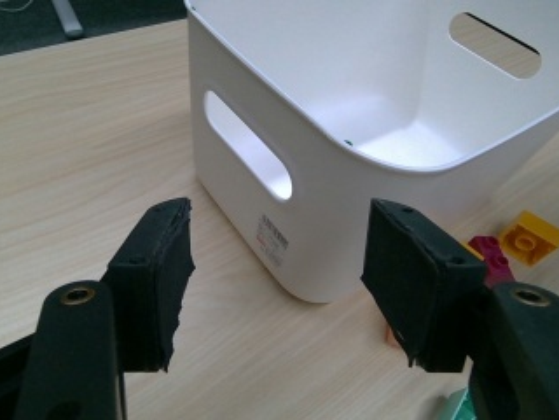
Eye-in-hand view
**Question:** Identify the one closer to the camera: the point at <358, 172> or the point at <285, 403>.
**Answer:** point at <358, 172>

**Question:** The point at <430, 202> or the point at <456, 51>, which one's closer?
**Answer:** point at <430, 202>

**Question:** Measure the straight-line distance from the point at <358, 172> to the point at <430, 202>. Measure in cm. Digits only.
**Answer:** 4.8

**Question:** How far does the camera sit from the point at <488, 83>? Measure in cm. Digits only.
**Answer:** 34.0

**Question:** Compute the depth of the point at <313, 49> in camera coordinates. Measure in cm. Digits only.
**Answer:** 32.6

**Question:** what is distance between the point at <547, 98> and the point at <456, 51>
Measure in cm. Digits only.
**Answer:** 8.6

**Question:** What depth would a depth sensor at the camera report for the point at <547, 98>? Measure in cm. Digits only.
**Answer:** 30.9

